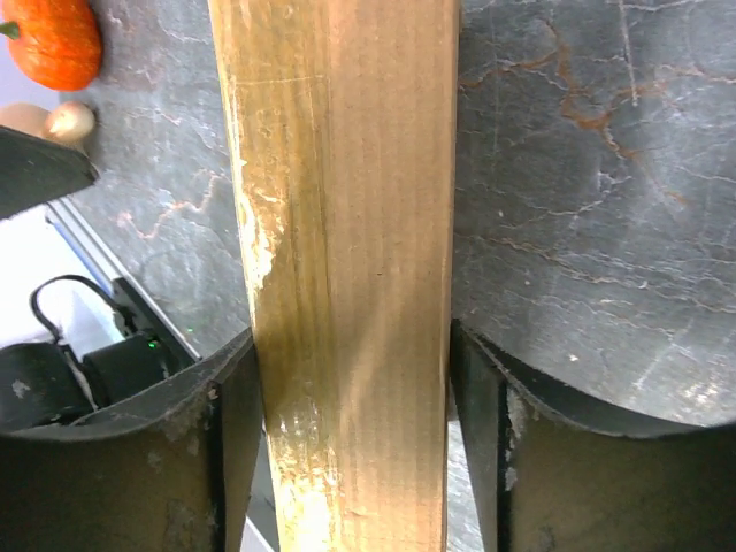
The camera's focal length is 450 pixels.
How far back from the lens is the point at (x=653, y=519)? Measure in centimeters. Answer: 5.1 cm
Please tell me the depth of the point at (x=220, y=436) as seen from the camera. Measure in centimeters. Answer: 9.6 cm
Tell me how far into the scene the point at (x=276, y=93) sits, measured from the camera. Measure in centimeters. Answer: 10.5 cm
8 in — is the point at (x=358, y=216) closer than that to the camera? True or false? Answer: True
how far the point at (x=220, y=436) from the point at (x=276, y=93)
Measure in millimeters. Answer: 78 mm
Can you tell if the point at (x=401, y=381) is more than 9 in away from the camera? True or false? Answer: False
